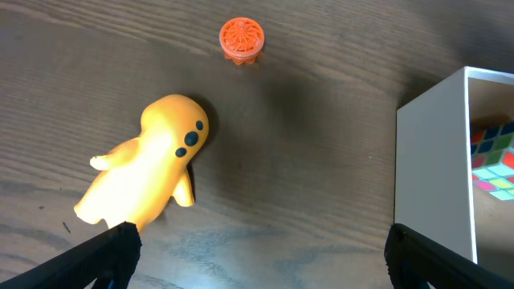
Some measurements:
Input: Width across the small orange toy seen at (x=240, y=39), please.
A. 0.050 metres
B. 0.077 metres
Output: A
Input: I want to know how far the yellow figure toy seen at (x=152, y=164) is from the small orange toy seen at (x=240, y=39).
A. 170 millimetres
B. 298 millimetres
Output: A
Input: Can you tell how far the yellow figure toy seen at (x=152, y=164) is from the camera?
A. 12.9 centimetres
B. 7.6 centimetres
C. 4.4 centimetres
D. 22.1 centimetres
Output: D
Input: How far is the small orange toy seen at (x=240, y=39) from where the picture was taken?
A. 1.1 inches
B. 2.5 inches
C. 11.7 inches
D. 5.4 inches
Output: C
